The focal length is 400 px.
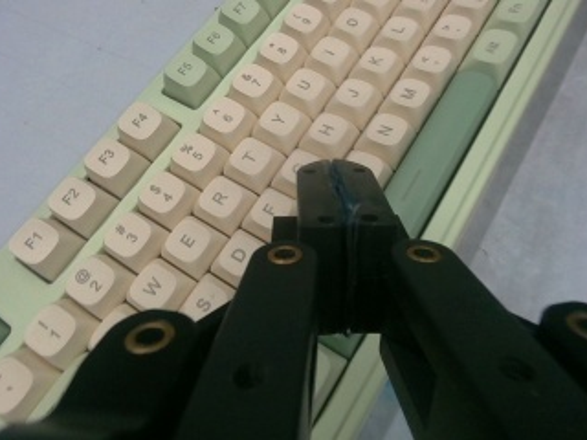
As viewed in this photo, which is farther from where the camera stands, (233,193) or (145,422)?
(233,193)

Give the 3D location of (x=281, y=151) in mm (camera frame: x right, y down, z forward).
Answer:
(-4, -26, 152)

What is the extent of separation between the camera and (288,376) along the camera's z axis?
5.2cm

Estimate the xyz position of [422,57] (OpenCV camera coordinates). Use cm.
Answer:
(5.1, -6.4, 15.5)

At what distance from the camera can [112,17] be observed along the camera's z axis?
0.818 feet

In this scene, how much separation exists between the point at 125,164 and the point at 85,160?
1.5cm

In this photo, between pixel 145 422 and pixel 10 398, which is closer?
pixel 145 422

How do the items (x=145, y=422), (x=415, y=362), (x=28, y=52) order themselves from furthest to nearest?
(x=28, y=52) → (x=415, y=362) → (x=145, y=422)

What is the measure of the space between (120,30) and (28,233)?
0.515 feet

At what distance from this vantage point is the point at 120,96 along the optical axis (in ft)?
0.72

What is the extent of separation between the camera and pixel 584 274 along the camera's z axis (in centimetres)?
13.8

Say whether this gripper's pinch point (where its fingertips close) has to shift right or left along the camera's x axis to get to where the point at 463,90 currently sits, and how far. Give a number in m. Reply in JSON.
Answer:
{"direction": "right", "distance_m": 0.055}

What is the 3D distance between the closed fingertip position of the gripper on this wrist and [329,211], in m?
0.02

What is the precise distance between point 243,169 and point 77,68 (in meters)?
0.15

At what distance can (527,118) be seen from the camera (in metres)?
0.17

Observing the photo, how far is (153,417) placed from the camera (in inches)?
1.95

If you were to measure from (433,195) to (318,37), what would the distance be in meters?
0.09

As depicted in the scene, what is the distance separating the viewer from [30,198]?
0.656 ft

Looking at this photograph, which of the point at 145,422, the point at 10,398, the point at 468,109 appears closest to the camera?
the point at 145,422

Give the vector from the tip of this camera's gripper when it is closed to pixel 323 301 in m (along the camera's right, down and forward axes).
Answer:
(-0.003, 0.022, -0.020)

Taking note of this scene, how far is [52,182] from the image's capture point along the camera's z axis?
0.20 m

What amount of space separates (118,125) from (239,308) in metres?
0.12

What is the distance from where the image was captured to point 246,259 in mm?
133

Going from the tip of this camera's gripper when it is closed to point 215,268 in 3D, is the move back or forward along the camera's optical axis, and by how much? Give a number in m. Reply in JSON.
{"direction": "forward", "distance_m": 0.027}

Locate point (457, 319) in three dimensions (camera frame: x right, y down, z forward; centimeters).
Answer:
(2.5, 1.6, 6.0)

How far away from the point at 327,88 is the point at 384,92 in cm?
2.2
